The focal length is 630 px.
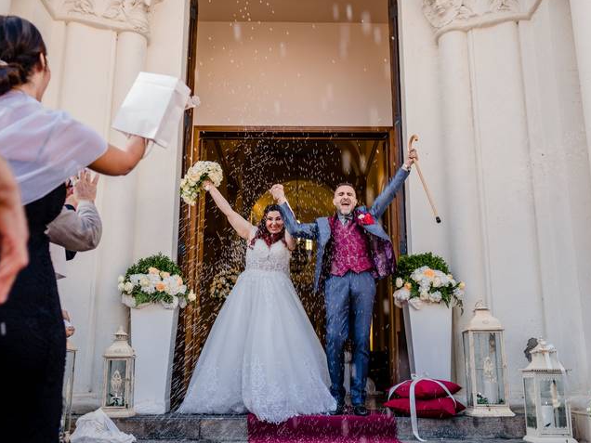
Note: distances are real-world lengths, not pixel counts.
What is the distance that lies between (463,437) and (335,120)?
19.3ft

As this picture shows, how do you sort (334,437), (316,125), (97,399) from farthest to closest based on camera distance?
(316,125), (97,399), (334,437)

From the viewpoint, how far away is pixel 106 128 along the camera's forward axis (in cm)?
664

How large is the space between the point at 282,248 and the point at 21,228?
5221mm

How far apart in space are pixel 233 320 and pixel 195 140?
14.3 ft

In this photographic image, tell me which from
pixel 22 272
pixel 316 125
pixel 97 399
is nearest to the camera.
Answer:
pixel 22 272

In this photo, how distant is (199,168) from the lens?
19.8 feet

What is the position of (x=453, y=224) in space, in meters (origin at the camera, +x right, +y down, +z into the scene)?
(1.63, 0.03, 6.42)

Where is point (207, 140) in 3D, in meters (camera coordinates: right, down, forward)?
(-1.40, -1.29, 10.05)

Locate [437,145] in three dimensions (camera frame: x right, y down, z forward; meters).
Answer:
(1.54, -0.83, 6.81)

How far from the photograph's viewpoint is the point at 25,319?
1.47 m

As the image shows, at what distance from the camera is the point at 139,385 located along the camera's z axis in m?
5.89

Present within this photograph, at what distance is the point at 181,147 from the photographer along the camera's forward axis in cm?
693

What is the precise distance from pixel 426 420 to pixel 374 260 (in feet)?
4.98

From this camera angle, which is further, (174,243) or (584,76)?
(174,243)

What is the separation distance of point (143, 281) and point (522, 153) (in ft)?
13.2

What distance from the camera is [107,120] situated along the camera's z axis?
6658 millimetres

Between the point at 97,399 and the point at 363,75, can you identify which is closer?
the point at 97,399

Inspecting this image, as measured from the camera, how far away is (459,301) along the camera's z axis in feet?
19.7

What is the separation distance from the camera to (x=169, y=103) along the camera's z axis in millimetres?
1860

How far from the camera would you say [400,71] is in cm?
741

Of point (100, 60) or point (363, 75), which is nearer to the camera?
point (100, 60)

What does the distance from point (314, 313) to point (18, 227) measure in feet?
35.8
